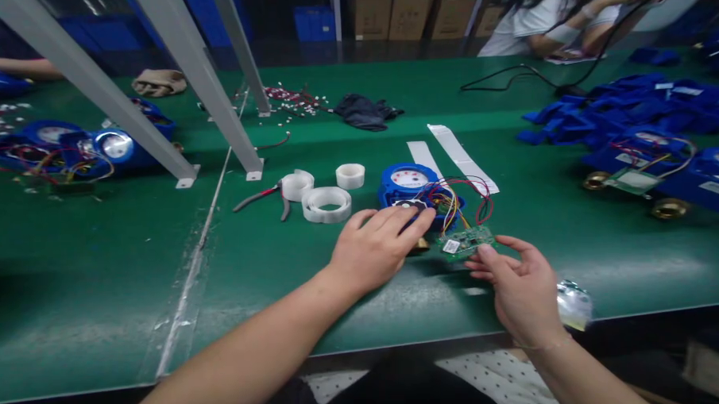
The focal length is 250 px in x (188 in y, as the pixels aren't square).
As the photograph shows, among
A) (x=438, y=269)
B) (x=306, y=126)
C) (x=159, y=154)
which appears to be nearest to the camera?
(x=438, y=269)

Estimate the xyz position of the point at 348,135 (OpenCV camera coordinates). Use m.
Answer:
(-0.028, -0.225, 0.636)

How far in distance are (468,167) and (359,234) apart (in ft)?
1.243

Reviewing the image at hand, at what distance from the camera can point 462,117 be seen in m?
0.708

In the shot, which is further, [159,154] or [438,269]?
[159,154]

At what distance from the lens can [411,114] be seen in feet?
2.325

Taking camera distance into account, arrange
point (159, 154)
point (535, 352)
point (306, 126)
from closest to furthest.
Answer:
point (535, 352) → point (159, 154) → point (306, 126)

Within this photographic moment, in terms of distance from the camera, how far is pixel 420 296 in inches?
13.19

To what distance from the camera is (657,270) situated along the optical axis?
1.234 feet

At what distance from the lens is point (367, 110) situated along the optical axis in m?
0.650

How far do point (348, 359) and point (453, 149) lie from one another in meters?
0.598

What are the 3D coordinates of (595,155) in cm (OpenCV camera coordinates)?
(44.3, -11.5, 48.4)

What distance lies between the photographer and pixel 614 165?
470 mm

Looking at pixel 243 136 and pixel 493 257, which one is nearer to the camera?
pixel 493 257

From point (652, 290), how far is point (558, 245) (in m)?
0.123

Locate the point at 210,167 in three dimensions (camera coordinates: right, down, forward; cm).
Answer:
(-33.2, -10.2, 54.0)

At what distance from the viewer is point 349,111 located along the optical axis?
66.6 centimetres

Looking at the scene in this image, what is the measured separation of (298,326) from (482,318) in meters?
0.256

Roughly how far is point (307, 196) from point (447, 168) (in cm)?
31.4

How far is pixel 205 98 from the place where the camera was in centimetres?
35.2

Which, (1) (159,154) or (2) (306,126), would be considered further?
(2) (306,126)

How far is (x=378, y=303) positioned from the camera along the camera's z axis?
1.074 ft

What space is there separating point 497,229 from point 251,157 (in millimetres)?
491
